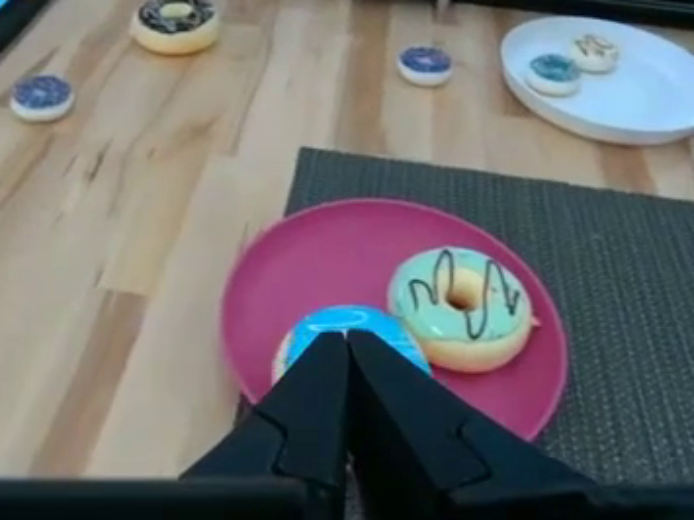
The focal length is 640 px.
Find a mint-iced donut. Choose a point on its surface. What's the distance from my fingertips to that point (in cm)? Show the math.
Where the fingertips would meet: pixel (350, 364), depth ≈ 11.0 cm
Mint-iced donut: pixel (458, 302), depth ≈ 37.7 cm
Forward = object depth - fingertip depth = 37.7 - 11.0 = 26.7 cm
Right of the fingertips ≈ 8.9 cm
Down from the fingertips ≈ 1.0 cm
Straight-line distance = √(forward² + right² + down²) = √(26.7² + 8.9² + 1.0²) = 28.2 cm
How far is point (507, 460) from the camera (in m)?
0.062
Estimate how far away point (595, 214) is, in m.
0.474
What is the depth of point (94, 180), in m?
0.470
